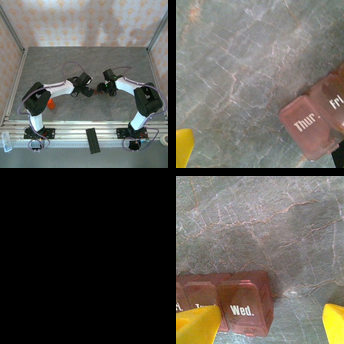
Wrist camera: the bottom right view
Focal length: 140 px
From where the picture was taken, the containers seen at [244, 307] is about 8.7 centimeters away.
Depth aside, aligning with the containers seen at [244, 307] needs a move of 1.7 centimeters left and 0.6 centimeters up.
